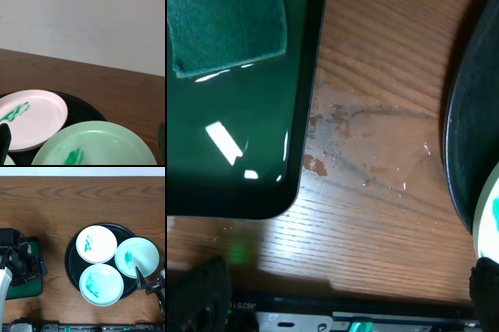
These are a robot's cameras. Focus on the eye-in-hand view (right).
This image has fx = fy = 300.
Along the tool axis, the dark green sponge at x=224, y=32 sits beyond the tool tip by 10.9 cm.
The arm's lateral step to align the jaws with the dark green sponge at x=224, y=32 is 6.9 cm to the left.
From the wrist cam's viewpoint, getting the tool on the dark green sponge at x=224, y=32 means going up.
